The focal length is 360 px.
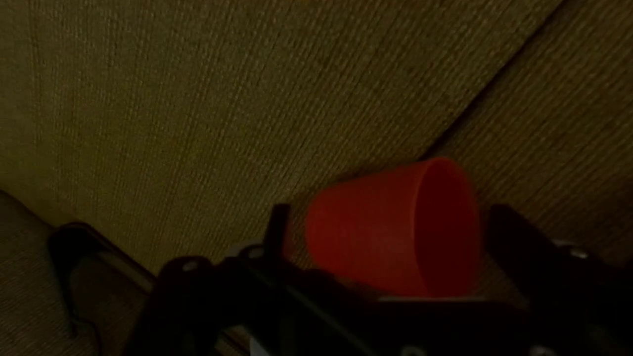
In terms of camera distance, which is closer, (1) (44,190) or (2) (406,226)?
(2) (406,226)

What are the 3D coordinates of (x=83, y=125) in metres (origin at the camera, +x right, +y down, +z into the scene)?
(-0.197, -0.046, 0.306)

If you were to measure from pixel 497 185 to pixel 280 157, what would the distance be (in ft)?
0.436

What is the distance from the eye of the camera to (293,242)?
27.2 centimetres

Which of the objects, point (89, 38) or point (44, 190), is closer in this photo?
point (89, 38)

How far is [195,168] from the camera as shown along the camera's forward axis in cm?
27.6

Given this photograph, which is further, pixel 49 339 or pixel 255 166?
pixel 49 339

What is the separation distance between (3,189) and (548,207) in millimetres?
539

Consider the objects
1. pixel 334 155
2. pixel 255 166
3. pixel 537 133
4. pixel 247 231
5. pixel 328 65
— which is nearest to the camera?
pixel 537 133

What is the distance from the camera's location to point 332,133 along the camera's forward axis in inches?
8.87

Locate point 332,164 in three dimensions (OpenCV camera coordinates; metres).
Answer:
(0.009, -0.010, 0.234)

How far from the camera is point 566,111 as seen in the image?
0.570 ft

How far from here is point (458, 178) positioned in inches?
7.73

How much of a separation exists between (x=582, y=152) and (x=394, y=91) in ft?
0.316

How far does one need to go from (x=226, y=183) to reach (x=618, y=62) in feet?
0.772

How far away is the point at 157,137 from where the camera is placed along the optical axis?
0.910ft

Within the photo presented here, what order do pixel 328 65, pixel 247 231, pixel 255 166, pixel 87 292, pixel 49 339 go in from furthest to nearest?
pixel 87 292 > pixel 49 339 > pixel 247 231 > pixel 255 166 > pixel 328 65

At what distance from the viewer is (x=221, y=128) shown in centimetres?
25.0

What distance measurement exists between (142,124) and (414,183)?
214 millimetres

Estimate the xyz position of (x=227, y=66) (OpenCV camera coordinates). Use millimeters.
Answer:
(-57, -71, 228)

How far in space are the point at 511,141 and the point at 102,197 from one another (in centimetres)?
33.9

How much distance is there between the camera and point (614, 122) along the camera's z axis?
0.168 metres

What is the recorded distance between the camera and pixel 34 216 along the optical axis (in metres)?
0.419
